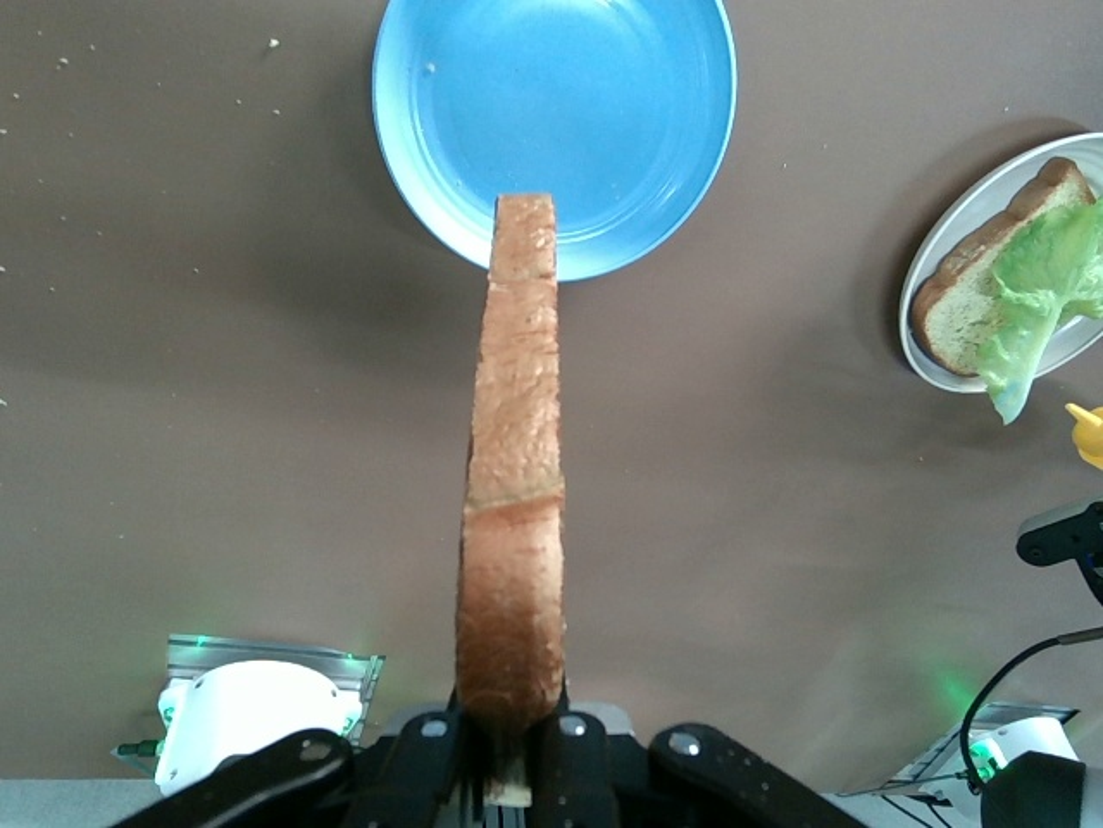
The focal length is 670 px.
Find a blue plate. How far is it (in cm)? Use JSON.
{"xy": [595, 104], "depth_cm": 37.9}
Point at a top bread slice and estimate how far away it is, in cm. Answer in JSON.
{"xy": [955, 309], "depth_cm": 47.6}
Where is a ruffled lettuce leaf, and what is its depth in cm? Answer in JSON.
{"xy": [1046, 275], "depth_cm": 45.5}
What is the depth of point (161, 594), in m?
0.564
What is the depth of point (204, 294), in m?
0.415
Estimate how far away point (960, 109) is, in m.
0.417
